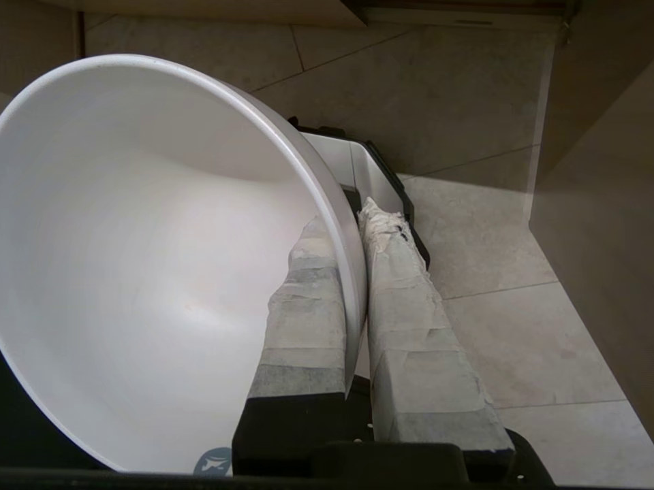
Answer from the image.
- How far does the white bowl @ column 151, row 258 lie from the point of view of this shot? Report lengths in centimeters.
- around 16.5 centimeters
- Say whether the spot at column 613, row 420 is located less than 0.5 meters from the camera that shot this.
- no
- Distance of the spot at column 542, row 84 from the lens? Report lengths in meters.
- around 0.978 meters
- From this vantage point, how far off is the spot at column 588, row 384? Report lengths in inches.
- around 43.6 inches
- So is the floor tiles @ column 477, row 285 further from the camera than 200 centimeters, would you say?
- no
